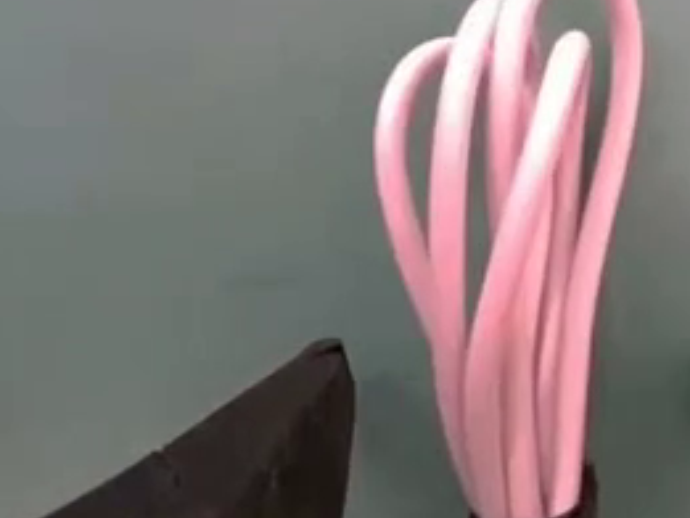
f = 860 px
Can you tell how far the spot at column 223, row 511 is from the camera in mm? Answer in JSON. -> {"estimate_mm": 65}
Depth reading at the spot at column 152, row 506 in mm? Answer in JSON. -> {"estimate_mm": 67}
Give me the depth of the spot at column 609, row 133. (Unit: mm) Answer in JSON. -> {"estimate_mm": 97}
